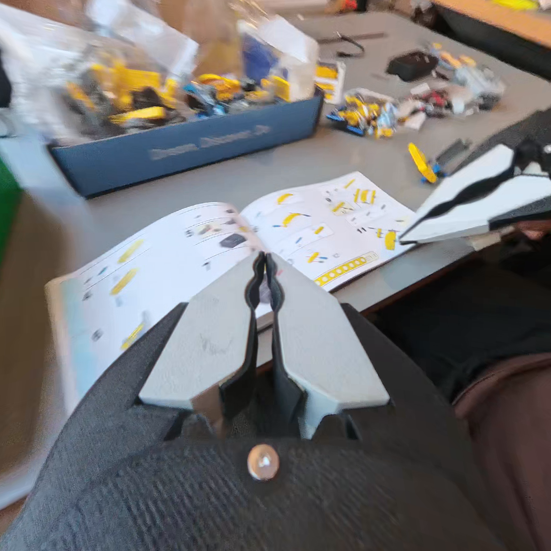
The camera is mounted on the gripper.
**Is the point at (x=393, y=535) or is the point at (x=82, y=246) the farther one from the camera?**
the point at (x=82, y=246)

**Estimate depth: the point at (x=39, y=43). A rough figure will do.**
21 cm

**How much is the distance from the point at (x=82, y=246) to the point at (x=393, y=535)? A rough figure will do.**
30 cm

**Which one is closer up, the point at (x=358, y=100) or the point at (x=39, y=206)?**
the point at (x=39, y=206)

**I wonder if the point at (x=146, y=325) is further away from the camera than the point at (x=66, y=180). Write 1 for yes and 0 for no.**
0

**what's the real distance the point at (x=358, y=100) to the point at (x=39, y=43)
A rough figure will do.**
38 cm

